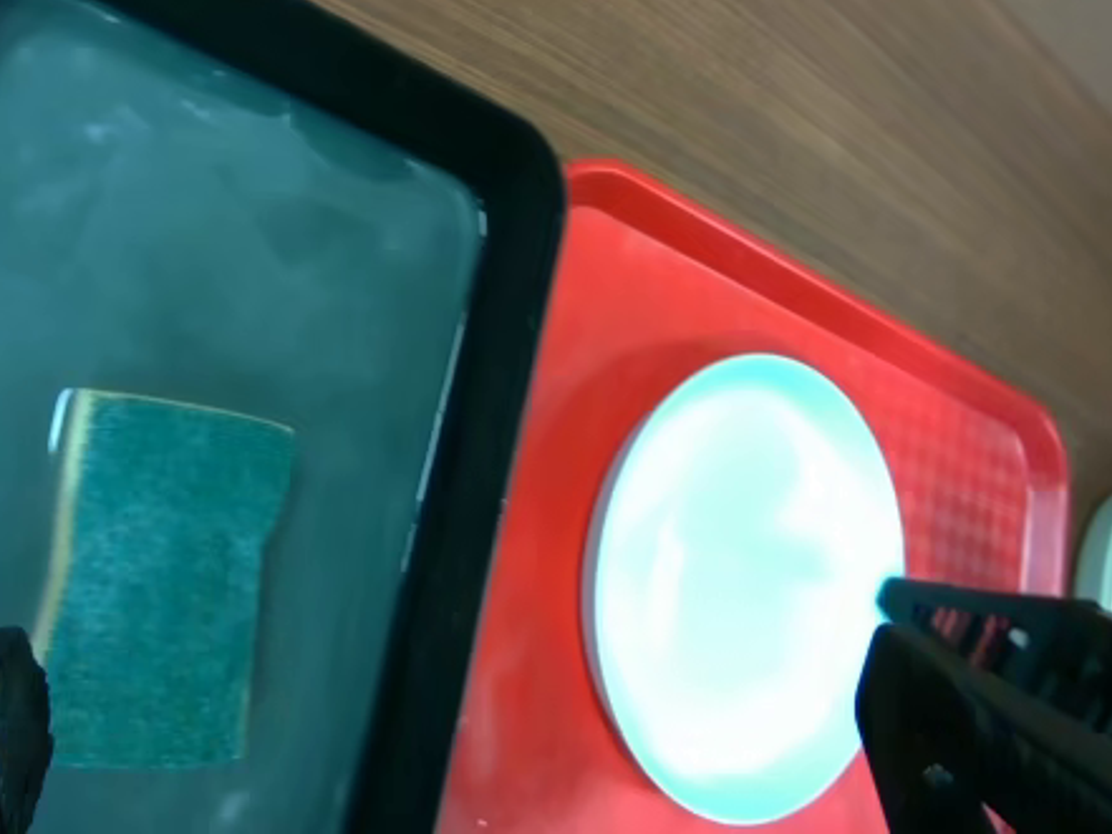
The vertical direction in the picture that takes the green sponge seen at (162, 575) to the black basin seen at (276, 228) is up.
the way the black basin seen at (276, 228) has to move sideways to be horizontally centred in the shot: right.
to get centred horizontally in the frame, the green sponge seen at (162, 575) needs to go right.
